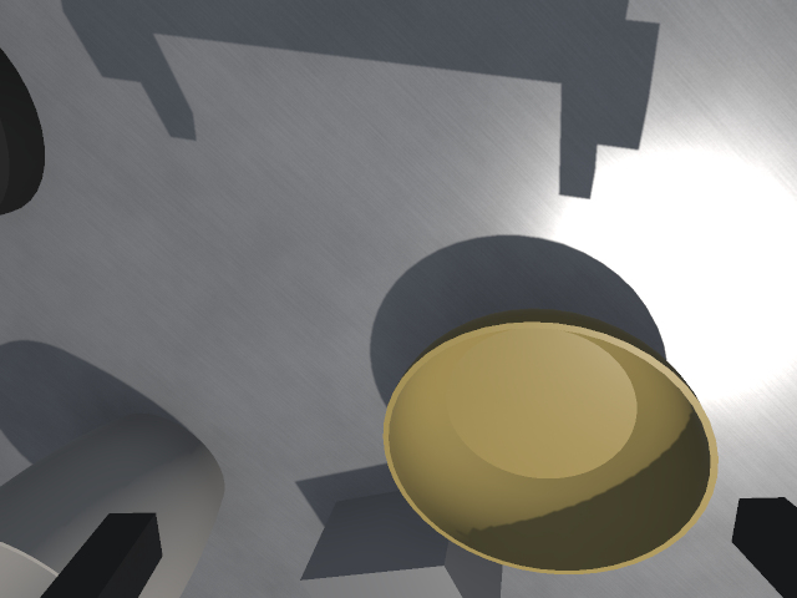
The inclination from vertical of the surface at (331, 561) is 0°.
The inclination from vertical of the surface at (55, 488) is 3°.
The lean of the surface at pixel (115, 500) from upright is 4°.
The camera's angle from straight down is 29°.
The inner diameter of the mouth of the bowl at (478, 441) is 10.9 cm.
